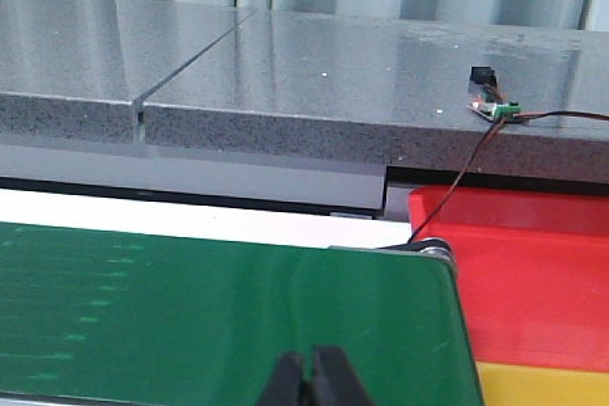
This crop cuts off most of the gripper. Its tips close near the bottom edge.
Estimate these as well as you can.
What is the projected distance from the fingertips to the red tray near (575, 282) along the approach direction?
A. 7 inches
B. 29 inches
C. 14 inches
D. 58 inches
C
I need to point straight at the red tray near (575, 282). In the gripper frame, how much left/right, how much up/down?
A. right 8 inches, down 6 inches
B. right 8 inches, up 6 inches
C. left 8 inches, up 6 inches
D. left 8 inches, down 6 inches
A
